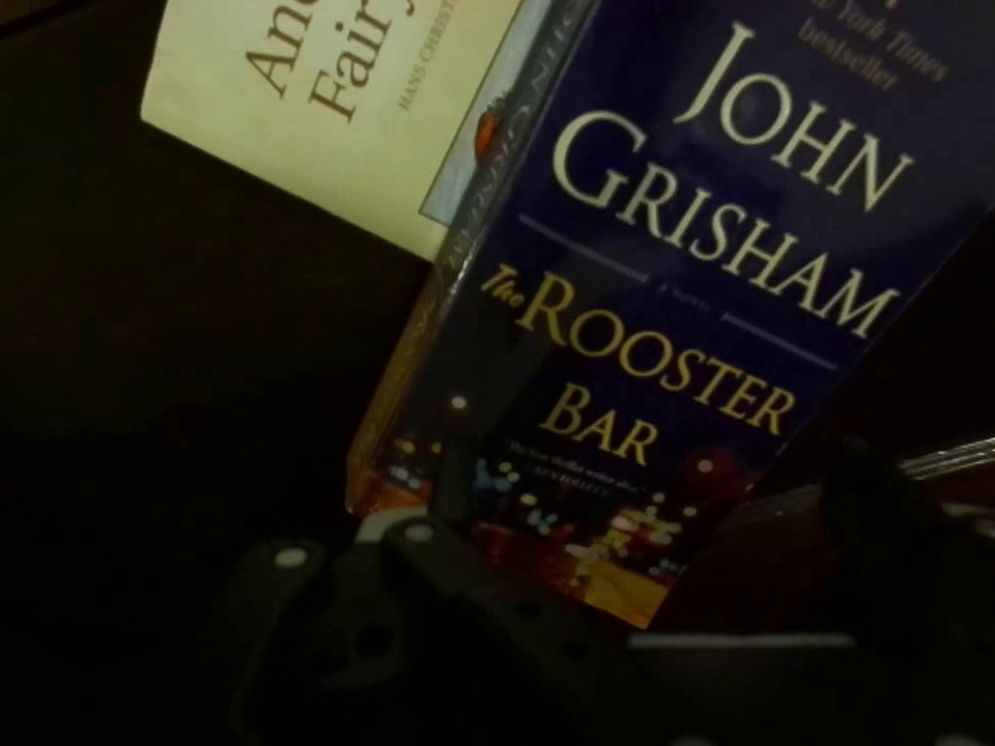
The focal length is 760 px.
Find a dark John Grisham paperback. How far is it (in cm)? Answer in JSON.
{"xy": [757, 153], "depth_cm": 16.8}
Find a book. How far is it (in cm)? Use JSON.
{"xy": [338, 94], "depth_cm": 19.2}
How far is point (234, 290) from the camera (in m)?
0.235
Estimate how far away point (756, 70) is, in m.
0.160
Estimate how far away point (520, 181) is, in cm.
17.3
